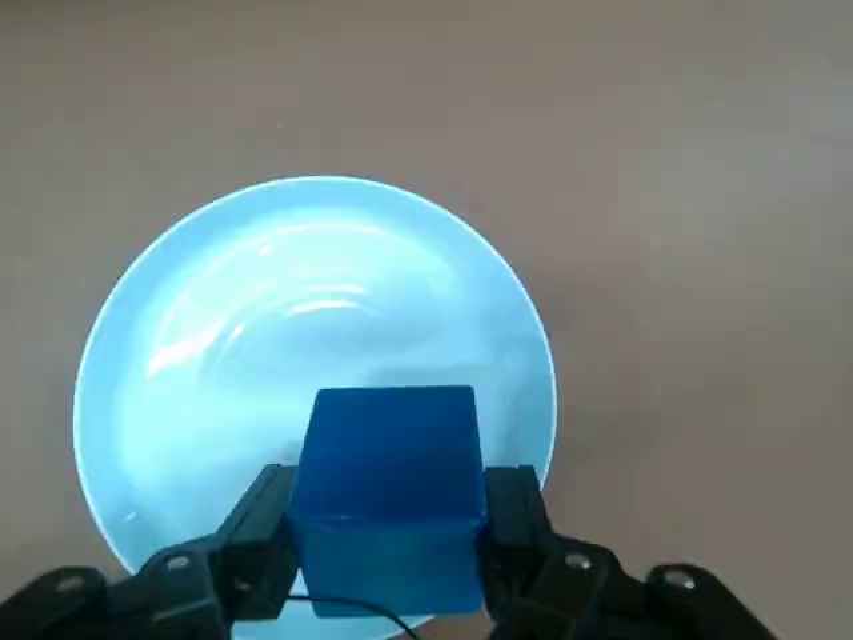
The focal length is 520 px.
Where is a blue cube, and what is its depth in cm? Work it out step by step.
Position in the image: (392, 476)
Endpoints: (288, 511), (486, 505)
Apparent size = √((486 − 288)² + (511 − 505)²) = 198 px
Physical size ≈ 4.4 cm
Depth = focal length × physical size ÷ apparent size = 520 × 4.4 ÷ 198 = 11.6 cm
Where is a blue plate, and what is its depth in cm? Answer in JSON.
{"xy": [267, 332], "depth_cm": 21.3}
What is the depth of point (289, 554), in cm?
11.6
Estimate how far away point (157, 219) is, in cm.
20.9
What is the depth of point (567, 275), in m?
0.246
